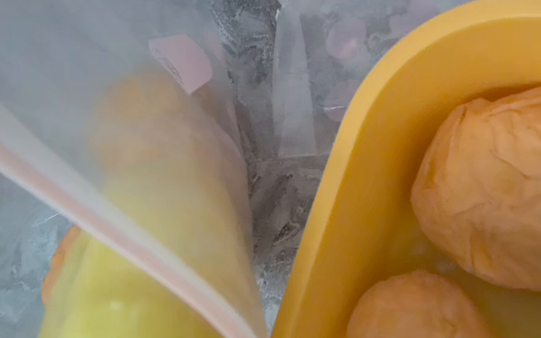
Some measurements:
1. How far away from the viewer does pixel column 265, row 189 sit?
0.245 meters.
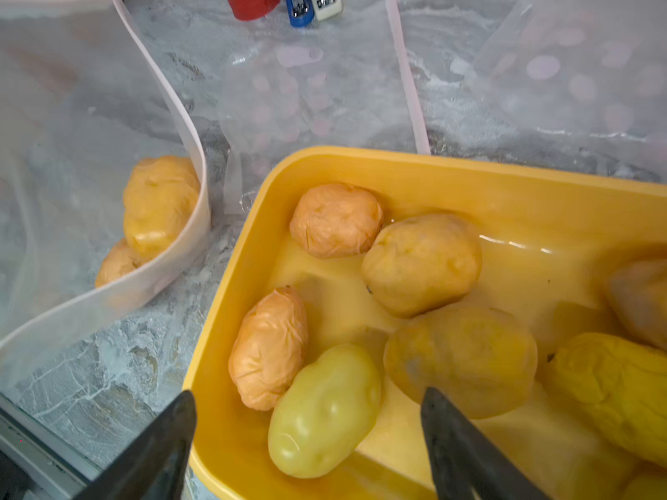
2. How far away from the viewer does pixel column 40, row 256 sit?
0.376 meters.
